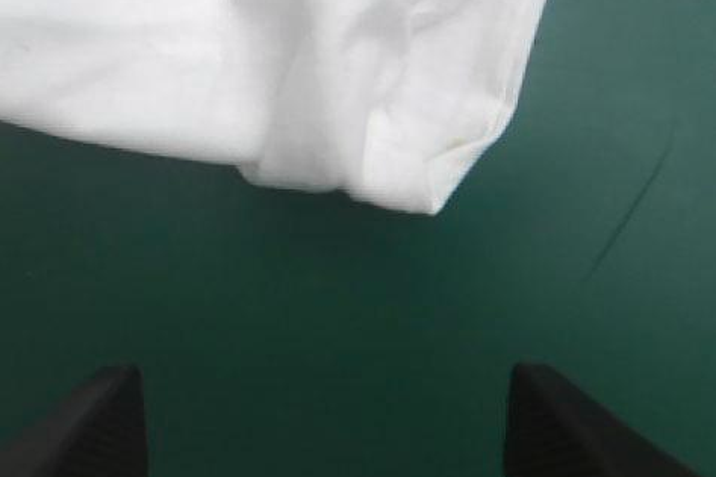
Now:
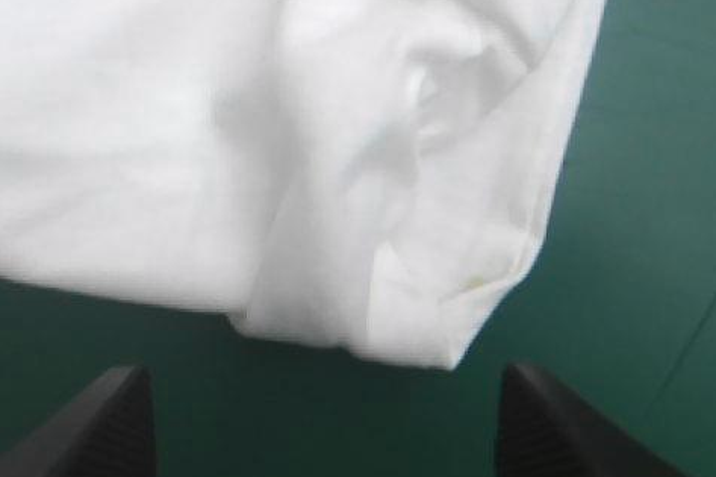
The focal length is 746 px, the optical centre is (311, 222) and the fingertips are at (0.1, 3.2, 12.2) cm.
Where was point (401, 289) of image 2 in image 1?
[391, 146]
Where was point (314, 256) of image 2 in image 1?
[318, 106]
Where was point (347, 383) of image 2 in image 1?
[343, 227]
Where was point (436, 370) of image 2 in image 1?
[420, 214]
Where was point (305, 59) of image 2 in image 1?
out of view
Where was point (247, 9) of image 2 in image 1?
out of view
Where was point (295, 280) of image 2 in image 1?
[302, 130]
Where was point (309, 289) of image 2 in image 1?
[314, 136]
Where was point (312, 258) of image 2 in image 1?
[317, 107]
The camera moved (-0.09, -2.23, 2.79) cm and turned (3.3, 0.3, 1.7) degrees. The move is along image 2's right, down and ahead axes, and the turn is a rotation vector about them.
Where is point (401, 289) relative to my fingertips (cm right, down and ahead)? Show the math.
Match in image 1: (391, 146)
Lens distortion: small
With the camera's turn undone = (391, 146) rotated by (-3.3, -0.3, -1.7) degrees = (385, 187)
Shift in y = 187 - 289 = -102 px
Pixels from centre = 187 - 222 = -35 px
Depth = (focal length * move down - pixels from centre * move ahead) / shift = (746 * (-2.23) - (-35) * 2.79) / (-102) = (-1663.58 - (-97.65)) / (-102) = -1565.93 / (-102) = 15.4 cm
Right of the camera = (x - centre x) * depth / focal length = (401 - 311) * 15.4 / 746 = 1.9 cm
Down from the camera = (y - centre y) * depth / focal length = (289 - 222) * 15.4 / 746 = 1.4 cm
From the fingertips = (right, down, depth) - fingertips = (1.9, 1.4, 15.4) - (0.1, 3.2, 12.2) = (1.8, -1.8, 3.2) cm
Would closing now pinch that exact spot? no
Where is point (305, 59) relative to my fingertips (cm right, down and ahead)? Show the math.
Match in image 1: out of view, so can't triangulate
Depth ≈ 15.2 cm
Right of the camera = (x - centre x) * depth / focal length = (305 - 311) * 15.2 / 746 = -0.1 cm
Down from the camera = (y - centre y) * depth / focal length = (59 - 222) * 15.2 / 746 = -3.3 cm
From the fingertips = (right, down, depth) - fingertips = (-0.1, -3.3, 15.2) - (0.1, 3.2, 12.2) = (-0.2, -6.5, 3.0) cm
Would closing now pinch that exact spot? no
